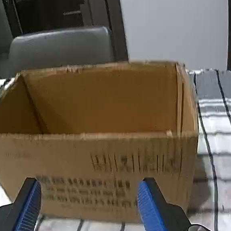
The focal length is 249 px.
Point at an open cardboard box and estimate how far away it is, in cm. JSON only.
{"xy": [93, 145], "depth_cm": 21.2}
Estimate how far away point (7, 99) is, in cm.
32.4
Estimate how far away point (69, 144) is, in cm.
21.8
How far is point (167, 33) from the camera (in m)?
1.273
